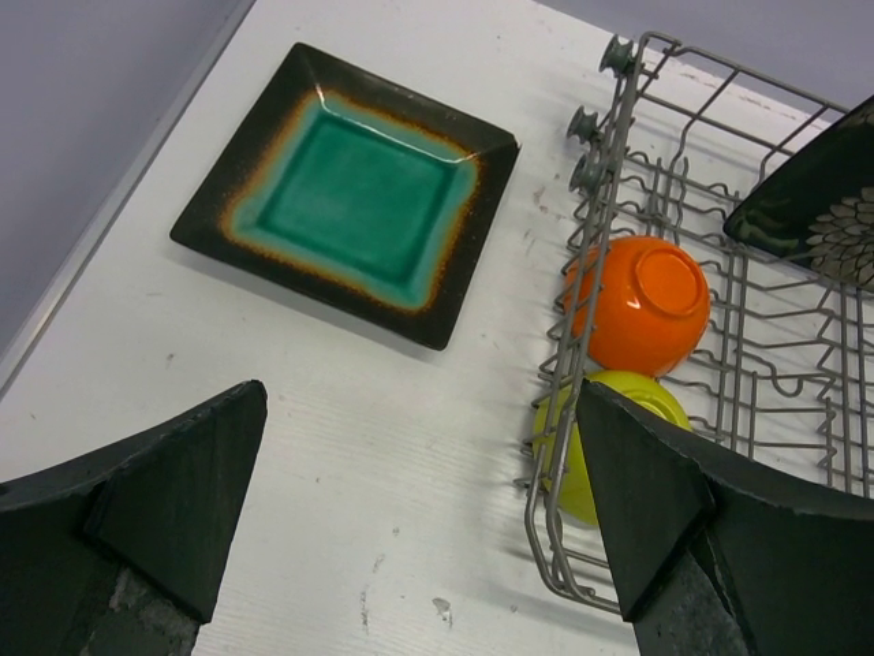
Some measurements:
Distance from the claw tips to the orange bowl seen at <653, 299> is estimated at 28 centimeters.
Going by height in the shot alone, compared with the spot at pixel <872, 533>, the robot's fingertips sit higher.
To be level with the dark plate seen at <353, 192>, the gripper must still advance 28 centimeters.
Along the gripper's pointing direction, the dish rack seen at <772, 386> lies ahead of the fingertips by 18 centimeters.
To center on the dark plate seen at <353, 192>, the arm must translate left.
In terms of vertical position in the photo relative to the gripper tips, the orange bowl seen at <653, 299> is further up.
